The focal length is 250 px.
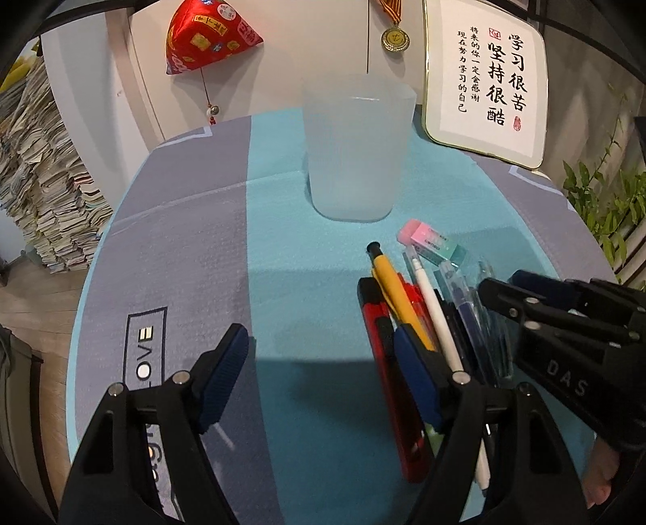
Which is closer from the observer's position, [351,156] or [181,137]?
[351,156]

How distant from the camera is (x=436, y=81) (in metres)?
0.21

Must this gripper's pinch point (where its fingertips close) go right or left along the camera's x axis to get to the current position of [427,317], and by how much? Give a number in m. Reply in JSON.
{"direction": "right", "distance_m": 0.058}

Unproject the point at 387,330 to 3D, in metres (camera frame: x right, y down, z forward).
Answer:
(0.034, 0.036, 0.126)

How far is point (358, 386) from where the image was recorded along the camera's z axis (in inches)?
4.60

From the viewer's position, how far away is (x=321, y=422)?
10.6cm

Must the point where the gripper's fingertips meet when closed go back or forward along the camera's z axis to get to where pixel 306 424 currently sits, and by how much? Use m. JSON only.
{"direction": "back", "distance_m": 0.025}

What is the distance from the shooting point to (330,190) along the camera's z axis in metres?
0.16

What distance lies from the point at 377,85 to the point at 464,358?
18.0 centimetres

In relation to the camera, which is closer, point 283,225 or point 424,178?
point 283,225

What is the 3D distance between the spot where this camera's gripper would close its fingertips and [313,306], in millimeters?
18

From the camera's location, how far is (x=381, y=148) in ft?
0.43

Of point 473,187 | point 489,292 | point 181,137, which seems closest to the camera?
point 489,292

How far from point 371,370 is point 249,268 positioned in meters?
0.10

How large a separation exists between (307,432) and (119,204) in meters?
0.31

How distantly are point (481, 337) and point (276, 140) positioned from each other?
277mm

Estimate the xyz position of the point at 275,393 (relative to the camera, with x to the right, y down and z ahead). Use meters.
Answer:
(-0.026, 0.068, 0.115)

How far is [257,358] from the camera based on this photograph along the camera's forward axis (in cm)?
12.7

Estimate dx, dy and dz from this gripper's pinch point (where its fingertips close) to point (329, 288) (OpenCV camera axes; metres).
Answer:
(0.003, -0.020, 0.021)

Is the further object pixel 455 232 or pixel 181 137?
pixel 181 137

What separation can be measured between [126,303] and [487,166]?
1.269 feet

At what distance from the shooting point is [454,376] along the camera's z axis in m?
0.07

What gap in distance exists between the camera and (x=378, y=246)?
16.3 cm

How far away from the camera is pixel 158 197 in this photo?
21.4 cm

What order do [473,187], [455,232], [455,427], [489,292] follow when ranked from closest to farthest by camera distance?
[455,427], [489,292], [455,232], [473,187]

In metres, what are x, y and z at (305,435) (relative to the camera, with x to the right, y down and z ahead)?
(-0.009, 0.086, 0.102)

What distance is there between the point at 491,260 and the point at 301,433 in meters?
0.17
